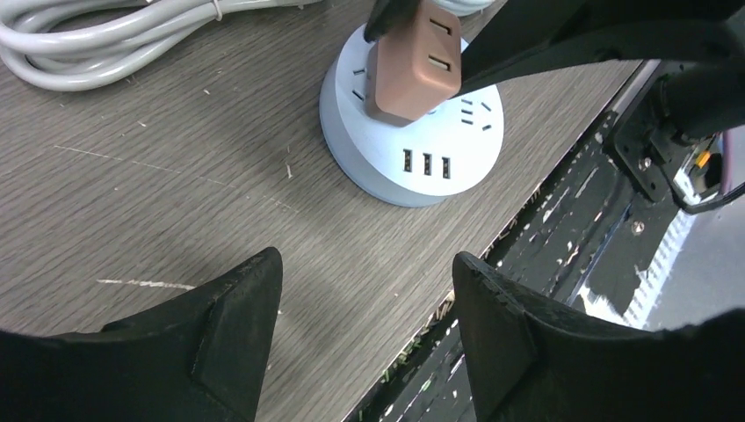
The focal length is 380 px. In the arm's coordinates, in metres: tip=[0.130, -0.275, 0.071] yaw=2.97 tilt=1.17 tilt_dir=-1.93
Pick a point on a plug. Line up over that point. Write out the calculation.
Plug: pixel (411, 66)
Spot straight below the gripper: (323, 272)
Offset right in the picture ~ 0.011 m
Offset up in the picture ~ 0.076 m
Picture right, in the arm's axes = (cos(yaw), sin(yaw)) = (cos(2.97), sin(2.97)) = (-0.985, 0.171)
Picture up, in the arm's axes = (-sin(yaw), cos(yaw)) = (-0.171, -0.985)
Move = offset right * picture right + offset up * picture up = 0.011 * (-0.985, 0.171) + 0.076 * (-0.171, -0.985) = (-0.024, -0.073) m
Goal = tip + move = (0.130, -0.275) + (-0.024, -0.073) = (0.106, -0.348) m
Length of the move = sqrt((-0.024)**2 + (-0.073)**2) = 0.077 m
Already lined up (within 0.02 m)? 0.077 >= 0.02, so no
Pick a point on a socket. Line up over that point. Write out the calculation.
Socket: pixel (413, 168)
Spot straight below the gripper: (323, 272)
Offset right in the picture ~ 0.037 m
Offset up in the picture ~ 0.053 m
Picture right, in the arm's axes = (cos(yaw), sin(yaw)) = (cos(2.97), sin(2.97)) = (-0.985, 0.171)
Picture up, in the arm's axes = (-sin(yaw), cos(yaw)) = (-0.171, -0.985)
Move = offset right * picture right + offset up * picture up = 0.037 * (-0.985, 0.171) + 0.053 * (-0.171, -0.985) = (-0.046, -0.046) m
Goal = tip + move = (0.130, -0.275) + (-0.046, -0.046) = (0.084, -0.321) m
Length of the move = sqrt((-0.046)**2 + (-0.046)**2) = 0.065 m
Already lined up (within 0.02 m)? 0.065 >= 0.02, so no
